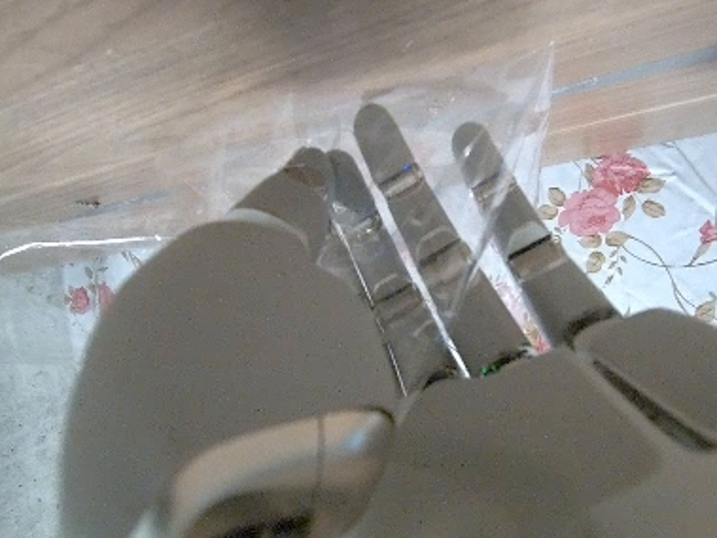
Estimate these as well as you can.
[request] Find the distance between the spot at pixel column 664, row 180 and the camera. Use inches. Leave out the unit.
[reply] 17.5
[request] For my depth test, please say which of the spot at pixel column 610, row 8 and the spot at pixel column 685, row 309 is the farther object.
[reply] spot at pixel column 685, row 309
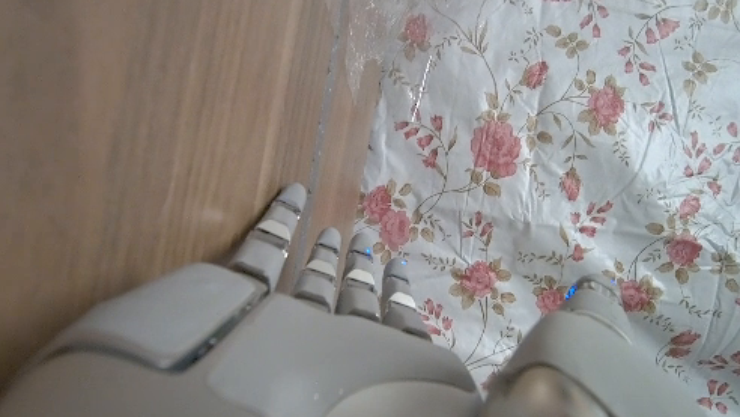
[request] Find the distance between the spot at pixel column 728, row 318 and the camera. Use inches. Leave out the unit.
[reply] 18.7
[request] For my depth test, please say which of the spot at pixel column 127, row 241 and the spot at pixel column 683, row 39 is the farther object.
[reply] spot at pixel column 683, row 39
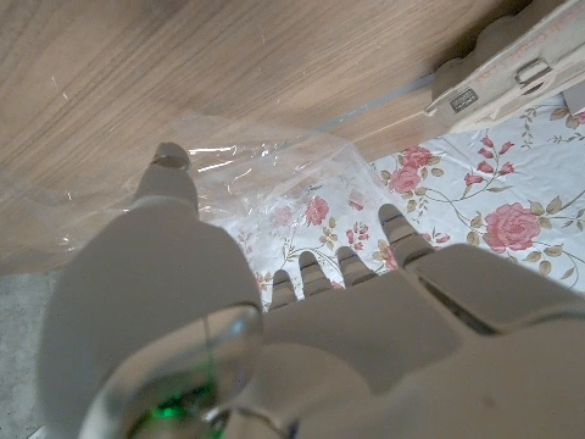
[request] Find the distance between the spot at pixel column 127, row 162 and the camera. Use inches. Leave out the unit.
[reply] 12.6
[request] For my depth test, please say which of the spot at pixel column 394, row 109 and the spot at pixel column 506, row 154 is the farther object.
[reply] spot at pixel column 506, row 154
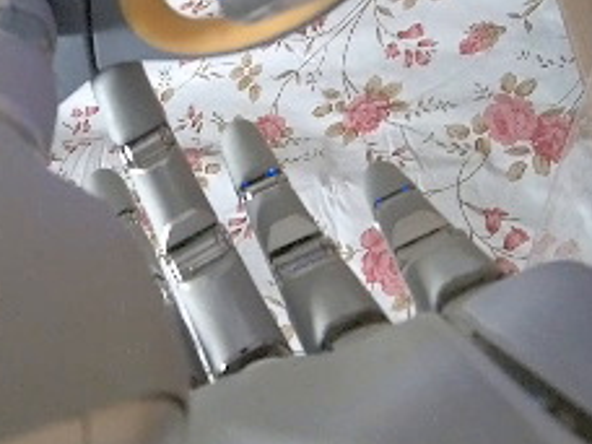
[request] Find the distance between the spot at pixel column 442, row 125 and the camera. Use inches. Leave out the unit.
[reply] 28.8
[request] For my depth test, please say which of the spot at pixel column 188, row 125 and the spot at pixel column 484, row 154 is the farther object.
[reply] spot at pixel column 188, row 125
